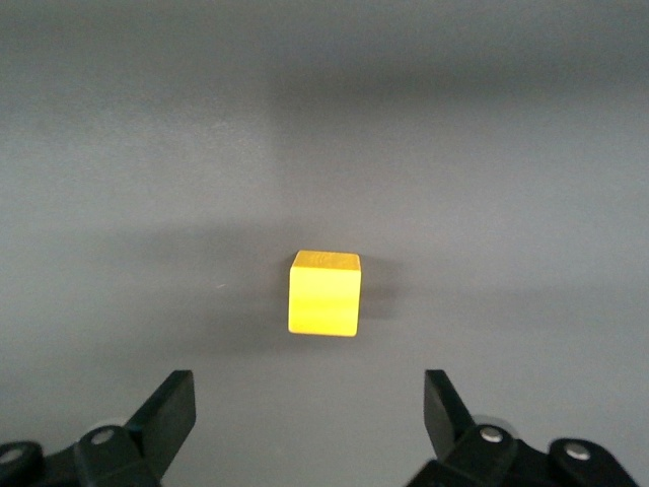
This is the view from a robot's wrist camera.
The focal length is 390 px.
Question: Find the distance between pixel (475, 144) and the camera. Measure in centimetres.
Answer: 29.7 cm

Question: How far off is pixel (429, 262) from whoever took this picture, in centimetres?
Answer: 31.9 cm

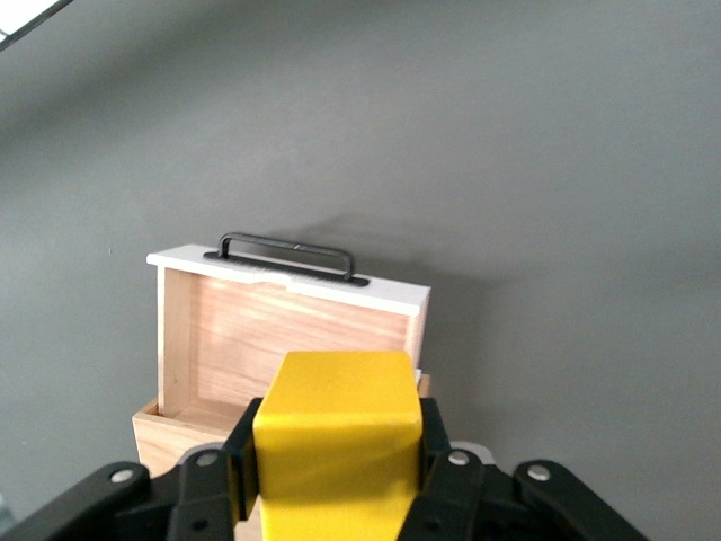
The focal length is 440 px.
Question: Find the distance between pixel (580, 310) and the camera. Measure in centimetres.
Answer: 55.2 cm

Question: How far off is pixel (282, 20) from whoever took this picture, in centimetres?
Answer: 53.4 cm

